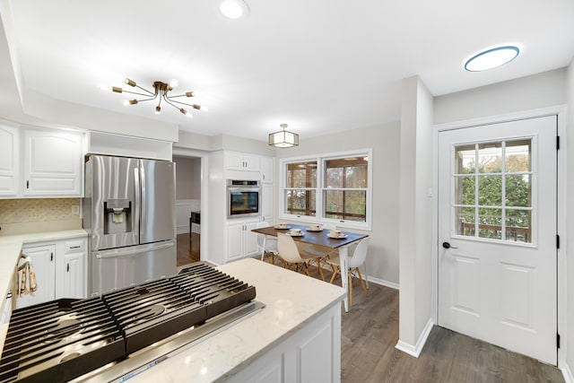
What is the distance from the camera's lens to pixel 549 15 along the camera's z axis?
134 centimetres

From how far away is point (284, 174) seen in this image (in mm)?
5047

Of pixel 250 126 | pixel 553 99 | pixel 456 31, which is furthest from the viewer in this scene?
pixel 250 126

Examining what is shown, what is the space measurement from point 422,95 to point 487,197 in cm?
111

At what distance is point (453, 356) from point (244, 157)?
12.9 feet

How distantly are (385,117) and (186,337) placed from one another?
11.0 ft

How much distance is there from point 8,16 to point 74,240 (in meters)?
2.24

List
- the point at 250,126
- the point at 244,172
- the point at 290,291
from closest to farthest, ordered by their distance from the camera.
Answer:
the point at 290,291, the point at 250,126, the point at 244,172

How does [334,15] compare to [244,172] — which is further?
[244,172]

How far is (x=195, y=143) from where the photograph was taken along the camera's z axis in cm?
422

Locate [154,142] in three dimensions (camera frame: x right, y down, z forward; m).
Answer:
(-1.93, -0.72, 3.49)

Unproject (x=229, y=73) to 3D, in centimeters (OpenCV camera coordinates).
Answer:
(-50, -102, 208)

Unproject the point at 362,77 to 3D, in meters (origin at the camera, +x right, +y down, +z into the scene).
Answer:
(0.67, -1.01, 2.12)

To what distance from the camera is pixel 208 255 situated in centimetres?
464

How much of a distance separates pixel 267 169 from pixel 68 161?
122 inches

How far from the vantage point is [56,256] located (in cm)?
257

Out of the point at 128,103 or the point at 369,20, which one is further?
the point at 128,103

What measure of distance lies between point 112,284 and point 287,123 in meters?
3.03

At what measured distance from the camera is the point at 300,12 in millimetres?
1350

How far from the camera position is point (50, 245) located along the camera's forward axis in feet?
8.32

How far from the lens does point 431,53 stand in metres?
1.71

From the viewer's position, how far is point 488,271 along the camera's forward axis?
217 centimetres

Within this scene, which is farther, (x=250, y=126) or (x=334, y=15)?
(x=250, y=126)
